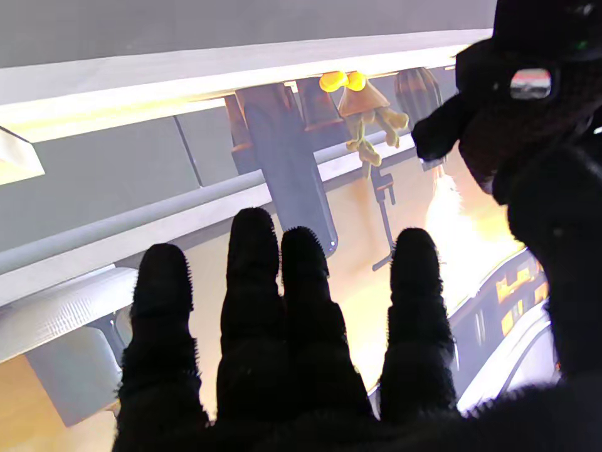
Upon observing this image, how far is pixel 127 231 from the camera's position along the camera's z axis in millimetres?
372

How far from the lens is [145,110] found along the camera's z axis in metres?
0.382

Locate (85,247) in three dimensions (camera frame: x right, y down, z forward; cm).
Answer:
(-21.5, 2.1, 35.1)

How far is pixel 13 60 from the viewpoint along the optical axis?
1.071 ft

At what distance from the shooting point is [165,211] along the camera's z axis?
0.392 meters

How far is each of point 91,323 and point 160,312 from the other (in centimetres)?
30.3

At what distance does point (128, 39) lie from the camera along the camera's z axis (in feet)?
1.229

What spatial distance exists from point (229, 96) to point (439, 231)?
46.8cm

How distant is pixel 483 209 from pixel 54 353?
2.602 ft

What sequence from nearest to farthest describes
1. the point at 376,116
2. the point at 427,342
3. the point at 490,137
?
the point at 427,342, the point at 490,137, the point at 376,116

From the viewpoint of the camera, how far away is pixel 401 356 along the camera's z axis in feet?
0.328

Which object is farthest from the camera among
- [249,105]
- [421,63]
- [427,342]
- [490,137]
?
[421,63]

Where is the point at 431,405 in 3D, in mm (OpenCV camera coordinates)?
(35, 48, 90)

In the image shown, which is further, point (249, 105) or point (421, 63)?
point (421, 63)

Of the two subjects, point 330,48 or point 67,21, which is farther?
point 330,48

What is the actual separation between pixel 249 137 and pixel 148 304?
0.362 meters

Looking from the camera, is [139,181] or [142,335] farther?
[139,181]

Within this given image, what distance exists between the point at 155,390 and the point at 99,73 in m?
0.373

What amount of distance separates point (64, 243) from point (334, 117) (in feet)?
1.248

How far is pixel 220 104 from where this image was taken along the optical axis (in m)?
0.427

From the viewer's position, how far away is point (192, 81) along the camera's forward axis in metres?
0.408

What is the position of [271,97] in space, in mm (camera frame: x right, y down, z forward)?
(-39, -173, 464)

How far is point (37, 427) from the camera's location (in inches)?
12.99
